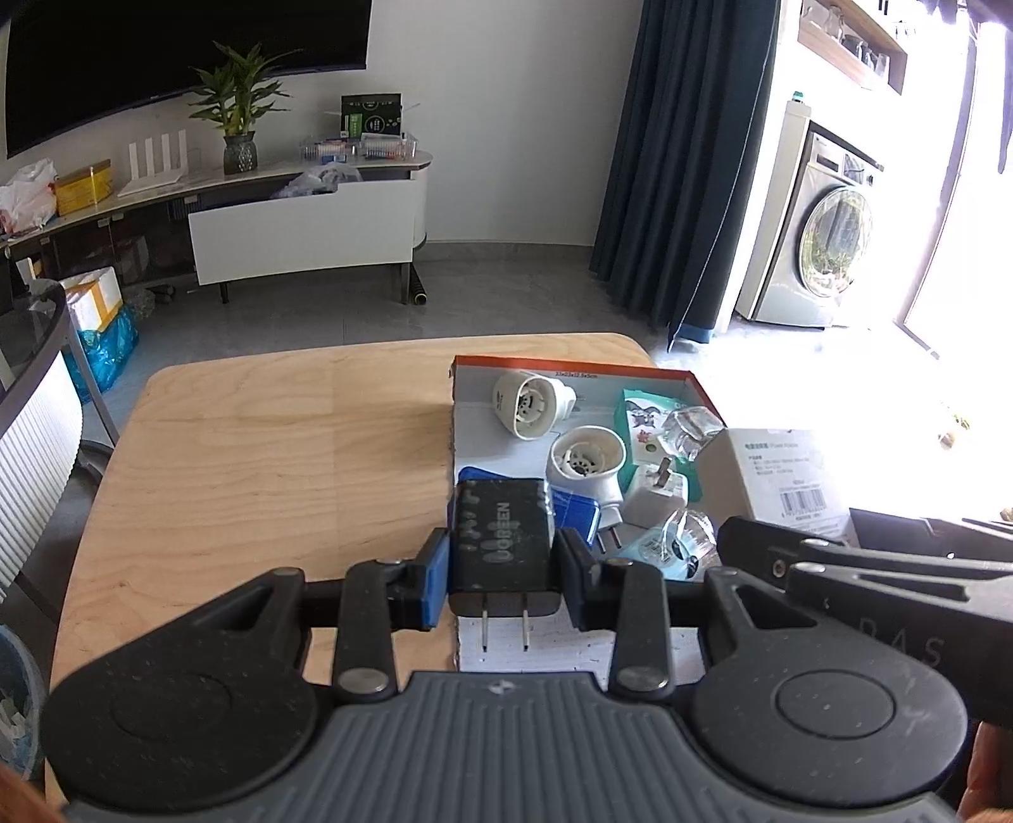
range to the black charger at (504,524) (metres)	0.145
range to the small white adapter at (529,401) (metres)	0.383
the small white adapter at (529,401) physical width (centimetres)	6.2
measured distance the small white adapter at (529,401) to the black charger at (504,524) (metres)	0.245
